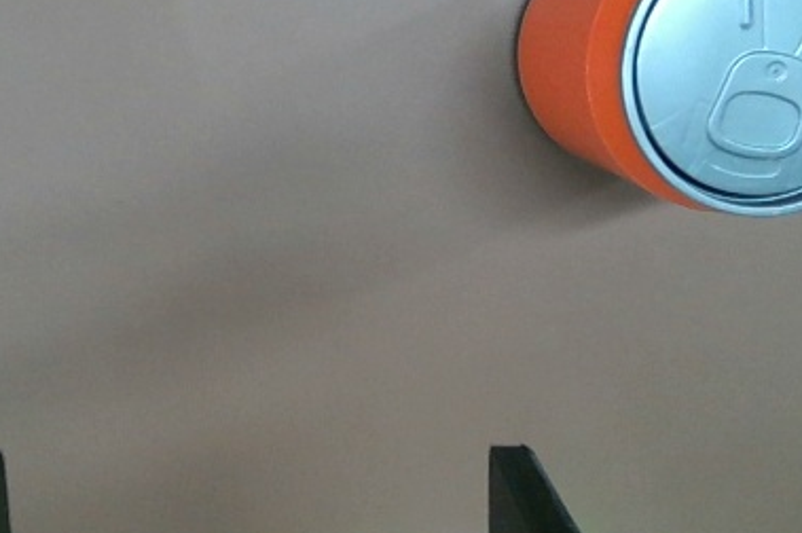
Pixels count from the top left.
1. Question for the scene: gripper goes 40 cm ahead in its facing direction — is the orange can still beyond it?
no
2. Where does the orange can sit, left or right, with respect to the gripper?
right
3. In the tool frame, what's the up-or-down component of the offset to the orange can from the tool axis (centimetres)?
8.5 cm up
